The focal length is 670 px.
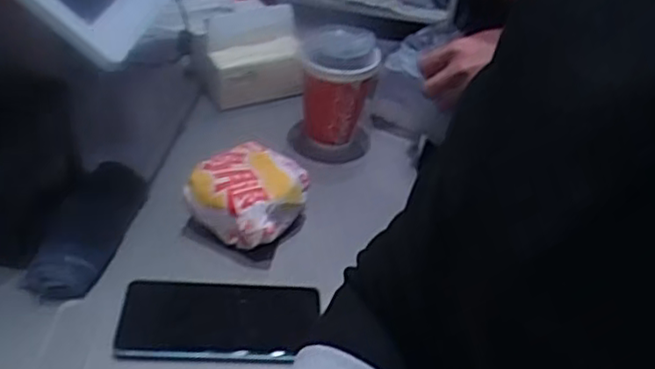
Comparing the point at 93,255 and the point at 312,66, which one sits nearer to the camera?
the point at 93,255

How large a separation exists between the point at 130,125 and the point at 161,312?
0.981 ft

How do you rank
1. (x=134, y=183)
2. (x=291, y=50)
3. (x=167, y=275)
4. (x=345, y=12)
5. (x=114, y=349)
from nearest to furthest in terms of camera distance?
(x=114, y=349) → (x=167, y=275) → (x=134, y=183) → (x=291, y=50) → (x=345, y=12)

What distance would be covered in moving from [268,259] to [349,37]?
10.28 inches

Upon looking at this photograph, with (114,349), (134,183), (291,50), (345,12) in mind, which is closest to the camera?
(114,349)

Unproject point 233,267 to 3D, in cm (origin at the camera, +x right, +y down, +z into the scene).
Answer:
(-8.4, 7.4, 59.6)

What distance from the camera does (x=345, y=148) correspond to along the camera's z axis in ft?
2.46

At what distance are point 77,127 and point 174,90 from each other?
116 millimetres

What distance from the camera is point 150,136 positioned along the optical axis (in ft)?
2.70

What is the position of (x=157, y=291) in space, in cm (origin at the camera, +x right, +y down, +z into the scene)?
(-14.2, 8.9, 56.1)

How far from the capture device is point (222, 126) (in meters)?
0.80

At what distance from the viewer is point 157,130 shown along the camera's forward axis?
823 millimetres

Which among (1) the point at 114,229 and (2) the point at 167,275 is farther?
(1) the point at 114,229

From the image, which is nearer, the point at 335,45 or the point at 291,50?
the point at 335,45

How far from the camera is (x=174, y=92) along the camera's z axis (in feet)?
2.57

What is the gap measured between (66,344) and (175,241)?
0.15 meters

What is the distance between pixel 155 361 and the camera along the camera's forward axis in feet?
1.70

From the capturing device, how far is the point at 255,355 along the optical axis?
0.52 meters

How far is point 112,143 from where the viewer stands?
78.4cm

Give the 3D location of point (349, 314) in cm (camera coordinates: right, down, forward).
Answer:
(1.4, 7.9, 40.9)

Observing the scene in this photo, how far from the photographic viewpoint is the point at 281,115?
82.7 cm

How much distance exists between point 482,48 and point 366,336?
14.92 inches

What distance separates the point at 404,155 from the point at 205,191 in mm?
257
